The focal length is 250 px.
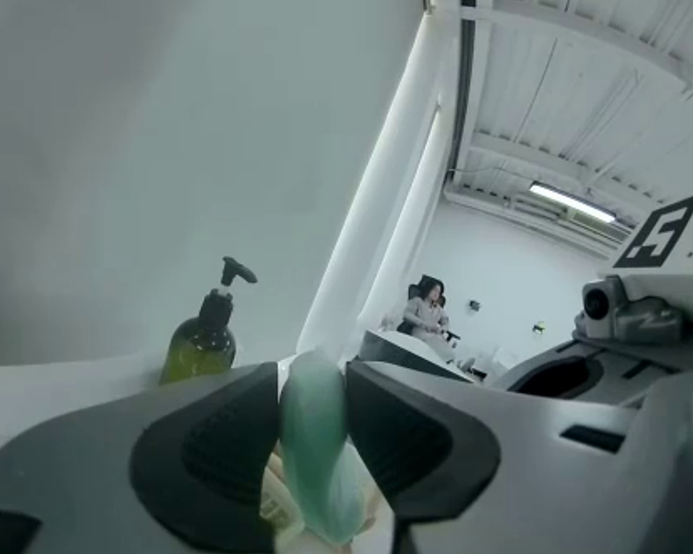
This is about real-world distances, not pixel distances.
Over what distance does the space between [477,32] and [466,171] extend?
204.5 centimetres

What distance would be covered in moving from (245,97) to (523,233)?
13.676 feet

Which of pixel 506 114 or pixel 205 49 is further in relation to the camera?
pixel 506 114

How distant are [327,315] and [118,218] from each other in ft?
2.938

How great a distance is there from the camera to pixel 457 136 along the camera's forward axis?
95.20 inches

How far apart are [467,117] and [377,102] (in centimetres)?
168.1

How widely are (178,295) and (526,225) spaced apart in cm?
424.9

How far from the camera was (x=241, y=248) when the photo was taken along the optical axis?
1.872 ft

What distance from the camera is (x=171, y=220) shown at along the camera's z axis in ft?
1.220

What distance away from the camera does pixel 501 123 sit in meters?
2.086

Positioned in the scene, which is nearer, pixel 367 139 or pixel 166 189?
pixel 166 189

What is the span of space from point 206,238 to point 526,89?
2581mm

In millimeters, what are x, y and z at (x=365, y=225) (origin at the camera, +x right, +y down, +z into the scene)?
(84, -219, 1059)

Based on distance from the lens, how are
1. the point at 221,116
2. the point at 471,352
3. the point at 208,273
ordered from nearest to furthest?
the point at 221,116 < the point at 208,273 < the point at 471,352

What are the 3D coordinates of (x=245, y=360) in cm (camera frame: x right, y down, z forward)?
(-33.3, 28.9, 80.1)

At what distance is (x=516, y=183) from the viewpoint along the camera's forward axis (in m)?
2.955

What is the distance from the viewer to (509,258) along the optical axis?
347.5 centimetres

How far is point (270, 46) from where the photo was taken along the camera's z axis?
1.211 feet

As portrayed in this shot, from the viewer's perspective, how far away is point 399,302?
2794mm

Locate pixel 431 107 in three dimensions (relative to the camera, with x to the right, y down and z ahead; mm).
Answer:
(444, -825, 1075)

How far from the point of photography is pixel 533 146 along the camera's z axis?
2200 millimetres

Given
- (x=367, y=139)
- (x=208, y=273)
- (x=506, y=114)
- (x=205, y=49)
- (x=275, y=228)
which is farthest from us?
(x=506, y=114)

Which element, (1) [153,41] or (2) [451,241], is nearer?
(1) [153,41]
